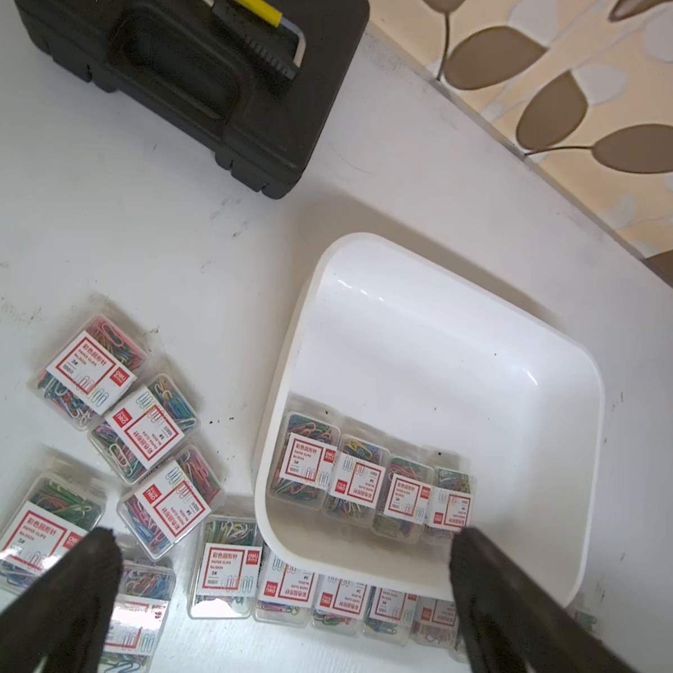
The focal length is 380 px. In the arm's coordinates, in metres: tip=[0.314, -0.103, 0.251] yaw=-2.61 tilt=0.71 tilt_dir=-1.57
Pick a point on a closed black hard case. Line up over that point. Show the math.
Closed black hard case: at (203, 75)
Spot straight below the gripper: (176, 441)
Offset right in the picture ≈ 0.007 m
Offset up in the picture ≈ 0.270 m
Picture right, in the arm's axes = (cos(yaw), sin(yaw)) = (cos(-2.61), sin(-2.61)) = (-0.862, -0.507)
Picture up, in the arm's axes = (-sin(yaw), cos(yaw)) = (0.507, -0.862)
Move = offset right × picture right + offset up × picture up = 0.007 × (-0.862, -0.507) + 0.270 × (0.507, -0.862) = (0.131, -0.236) m
Target = tip + move = (0.314, -0.103) + (0.131, -0.236) = (0.445, -0.339) m
Distance to move = √(0.131² + (-0.236)²) = 0.270 m
Lined up before the move (within 0.02 m)? 0.270 ≥ 0.02, so no
